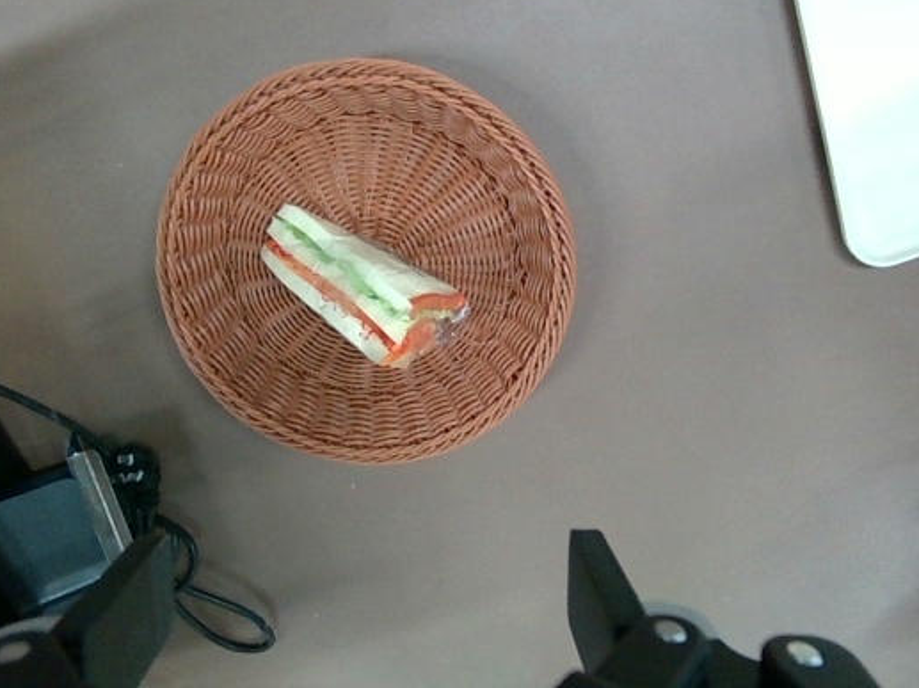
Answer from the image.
Q1. What's the minimum gripper opening that fits around the basket @ (383, 146)?
A1. 29.1 centimeters

Q2. Along the viewing direction, how far away is the basket @ (383, 146)?
A2. 50.0 centimeters

